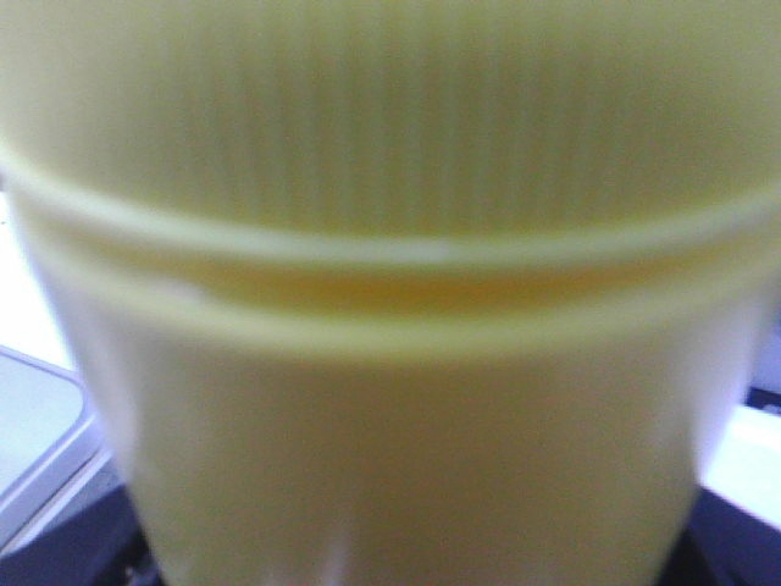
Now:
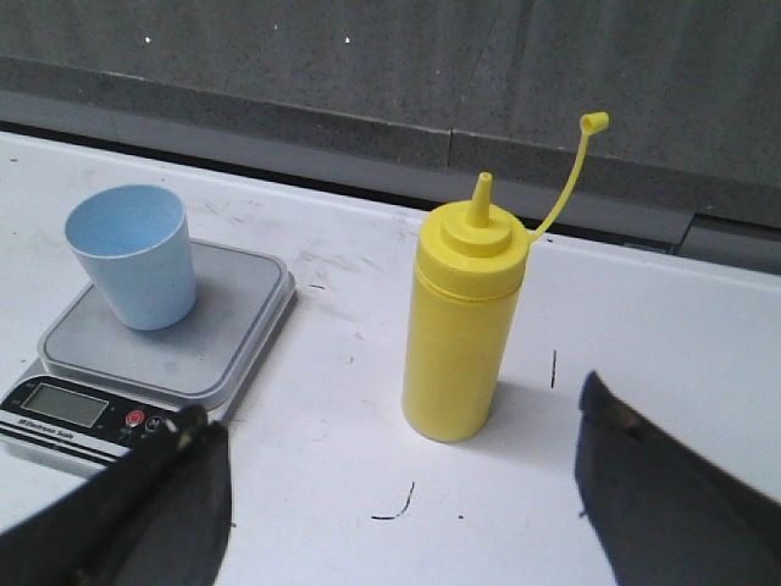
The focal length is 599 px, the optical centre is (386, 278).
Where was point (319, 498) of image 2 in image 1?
out of view
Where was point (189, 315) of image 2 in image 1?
out of view
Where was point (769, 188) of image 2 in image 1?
out of view
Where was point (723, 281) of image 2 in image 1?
out of view
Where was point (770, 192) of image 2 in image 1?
out of view
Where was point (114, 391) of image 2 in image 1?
out of view
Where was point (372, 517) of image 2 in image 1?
out of view
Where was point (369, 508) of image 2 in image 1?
out of view
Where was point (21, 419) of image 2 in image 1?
out of view
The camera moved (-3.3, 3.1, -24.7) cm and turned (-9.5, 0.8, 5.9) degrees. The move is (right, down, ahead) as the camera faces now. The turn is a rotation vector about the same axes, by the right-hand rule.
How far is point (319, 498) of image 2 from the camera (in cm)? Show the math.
In image 1: out of view, so can't triangulate
Depth ≈ 39.0 cm
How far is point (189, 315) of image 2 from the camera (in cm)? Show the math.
In image 1: out of view, so can't triangulate
Depth ≈ 44.7 cm
